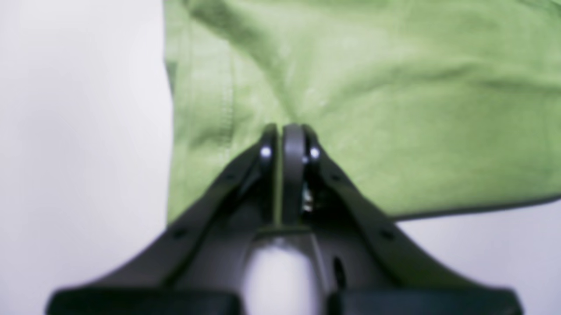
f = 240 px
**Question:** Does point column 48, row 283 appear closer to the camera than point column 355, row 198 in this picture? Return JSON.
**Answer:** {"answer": false}

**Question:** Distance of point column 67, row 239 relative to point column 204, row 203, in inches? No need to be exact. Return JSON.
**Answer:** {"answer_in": 4}

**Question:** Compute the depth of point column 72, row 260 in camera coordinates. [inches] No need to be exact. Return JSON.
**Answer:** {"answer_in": 4}

